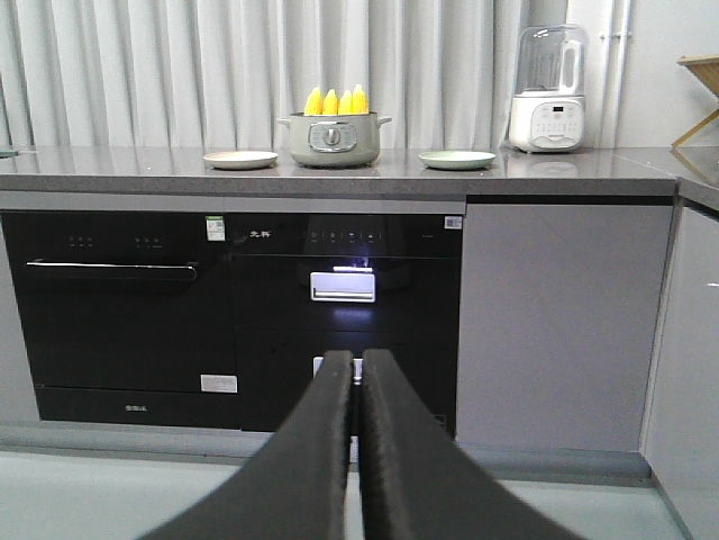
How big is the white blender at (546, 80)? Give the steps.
Physical size ~ 36.2 cm
Opposite edges: (545, 151), (547, 26)
Apparent size = sqrt((547 - 545)**2 + (151 - 26)**2) = 125 px
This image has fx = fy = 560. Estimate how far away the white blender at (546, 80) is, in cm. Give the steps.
Distance from the camera = focal length * physical size / apparent size = 560 * 36.2 / 125 = 162.2 cm
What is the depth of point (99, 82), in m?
2.01
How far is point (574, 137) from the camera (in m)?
1.66
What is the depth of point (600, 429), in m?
1.47
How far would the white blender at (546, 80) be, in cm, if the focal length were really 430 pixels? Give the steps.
Distance from the camera = focal length * physical size / apparent size = 430 * 36.2 / 125 = 124.5 cm
